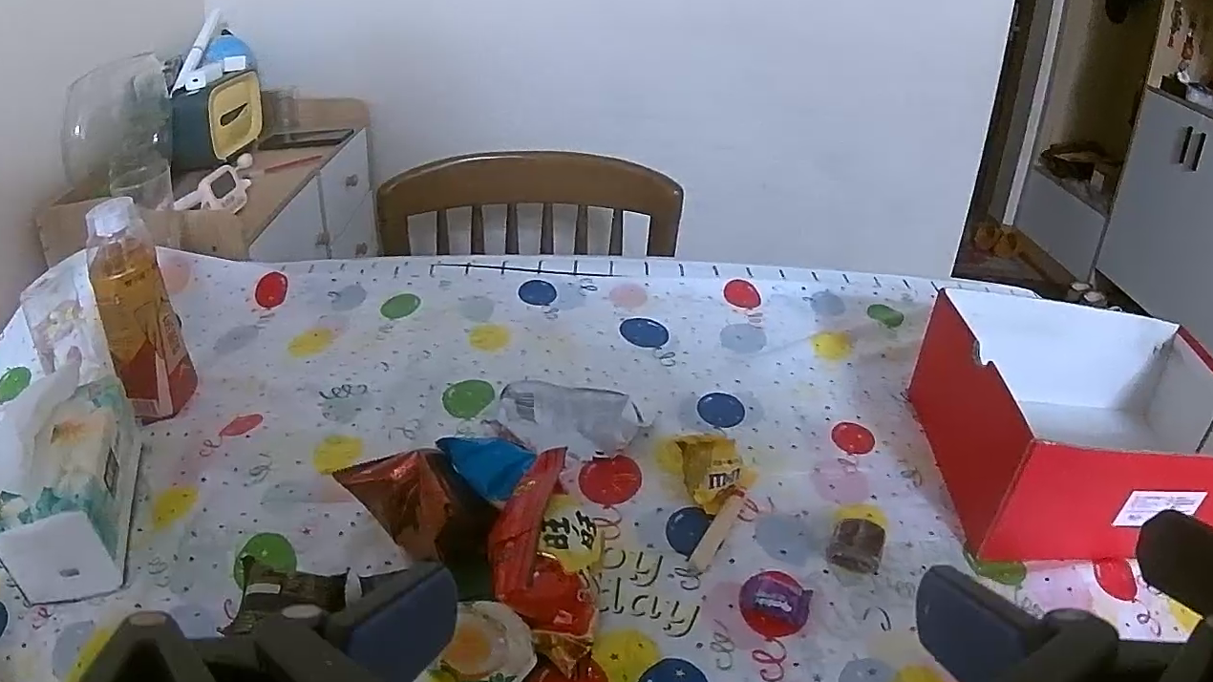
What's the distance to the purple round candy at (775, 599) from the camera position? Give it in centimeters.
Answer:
40.9 cm
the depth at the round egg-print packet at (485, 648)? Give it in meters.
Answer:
0.336 m
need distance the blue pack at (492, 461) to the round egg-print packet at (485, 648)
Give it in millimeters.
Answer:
123 mm
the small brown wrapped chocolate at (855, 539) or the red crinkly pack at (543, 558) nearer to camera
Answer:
the red crinkly pack
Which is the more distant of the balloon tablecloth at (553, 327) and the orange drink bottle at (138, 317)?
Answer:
the balloon tablecloth
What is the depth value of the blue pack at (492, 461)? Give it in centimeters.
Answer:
42.0 cm
